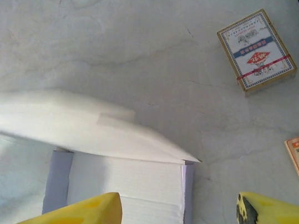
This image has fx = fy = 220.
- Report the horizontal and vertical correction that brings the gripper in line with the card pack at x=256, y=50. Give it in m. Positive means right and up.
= [0.090, 0.037]
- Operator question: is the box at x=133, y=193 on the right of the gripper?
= No
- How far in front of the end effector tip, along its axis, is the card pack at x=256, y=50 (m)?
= 0.189
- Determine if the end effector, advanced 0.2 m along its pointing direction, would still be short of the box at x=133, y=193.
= No
